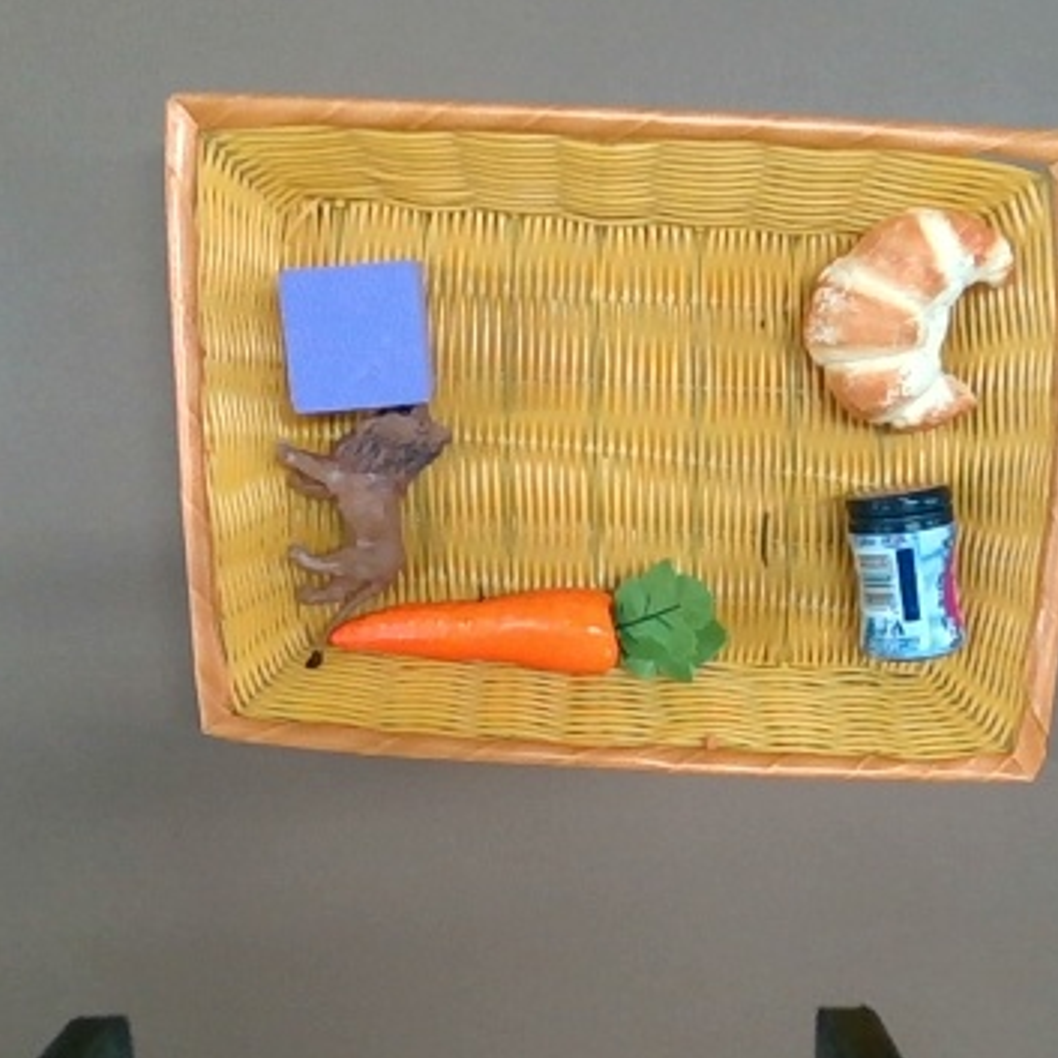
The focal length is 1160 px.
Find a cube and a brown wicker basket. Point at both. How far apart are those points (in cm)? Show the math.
Cube: at (358, 316), depth ≈ 49.7 cm
Brown wicker basket: at (618, 259), depth ≈ 55.0 cm
Difference across the image ≈ 12.1 cm
Depth difference = 55.0 − 49.7 = 5.3 cm
Straight-line distance = √(difference across the image² + depth difference²) = √(12.1² + 5.3²) = 13.2 cm
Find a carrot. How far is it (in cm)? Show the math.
Location: (552, 630)
Edge pixels: (334, 630), (615, 630)
Size in the image = 615 − 334 = 281 px
Real size ≈ 13.8 cm
Distance = focal length × real size ÷ size in the image = 1160 × 13.8 ÷ 281 = 57.0 cm
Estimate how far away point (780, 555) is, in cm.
57.5
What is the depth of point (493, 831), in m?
0.604
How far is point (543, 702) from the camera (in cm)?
55.7
